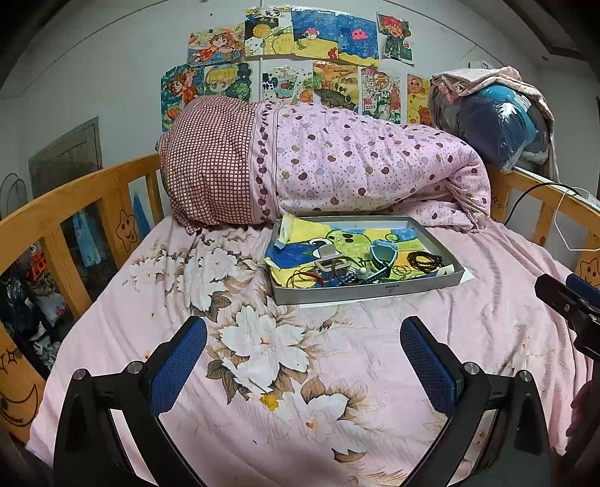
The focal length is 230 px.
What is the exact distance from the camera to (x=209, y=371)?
0.729ft

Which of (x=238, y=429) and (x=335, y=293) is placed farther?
(x=335, y=293)

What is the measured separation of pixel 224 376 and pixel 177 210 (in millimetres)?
466

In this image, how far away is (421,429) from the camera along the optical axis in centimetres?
15.5

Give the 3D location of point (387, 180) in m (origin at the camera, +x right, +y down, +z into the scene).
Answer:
(0.198, -0.166, 0.487)

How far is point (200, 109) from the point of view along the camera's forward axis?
1.736 feet

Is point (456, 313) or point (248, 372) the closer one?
point (248, 372)

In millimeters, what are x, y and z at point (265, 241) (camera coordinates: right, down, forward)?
(-80, -24, 511)

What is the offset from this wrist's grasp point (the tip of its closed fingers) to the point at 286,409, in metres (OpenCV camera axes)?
(-0.014, 0.122, 0.061)

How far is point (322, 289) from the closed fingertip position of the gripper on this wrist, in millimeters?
197

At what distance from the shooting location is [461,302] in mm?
317

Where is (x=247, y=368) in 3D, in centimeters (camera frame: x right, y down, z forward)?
(-6.1, 13.4, 23.7)

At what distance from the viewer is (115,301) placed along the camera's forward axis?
27.3cm

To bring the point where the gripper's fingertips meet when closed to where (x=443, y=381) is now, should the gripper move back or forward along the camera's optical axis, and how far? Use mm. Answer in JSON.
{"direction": "back", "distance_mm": 70}

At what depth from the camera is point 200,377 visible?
213mm

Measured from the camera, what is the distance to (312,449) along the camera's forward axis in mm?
151

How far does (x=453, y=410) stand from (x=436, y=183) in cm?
67.4

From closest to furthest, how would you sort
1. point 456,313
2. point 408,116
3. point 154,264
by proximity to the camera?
point 456,313
point 154,264
point 408,116

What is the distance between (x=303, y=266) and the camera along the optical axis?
1.398 ft

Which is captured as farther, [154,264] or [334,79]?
[334,79]

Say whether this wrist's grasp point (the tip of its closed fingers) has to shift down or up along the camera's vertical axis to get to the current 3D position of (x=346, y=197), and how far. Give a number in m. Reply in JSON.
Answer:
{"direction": "up", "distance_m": 0.159}

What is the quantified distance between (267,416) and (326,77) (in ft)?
4.391

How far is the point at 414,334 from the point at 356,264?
33.8cm

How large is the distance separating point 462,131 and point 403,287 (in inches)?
26.03

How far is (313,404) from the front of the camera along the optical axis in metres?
0.197

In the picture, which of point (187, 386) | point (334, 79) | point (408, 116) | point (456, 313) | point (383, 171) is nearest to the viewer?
point (187, 386)

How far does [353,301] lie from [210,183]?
0.396 metres
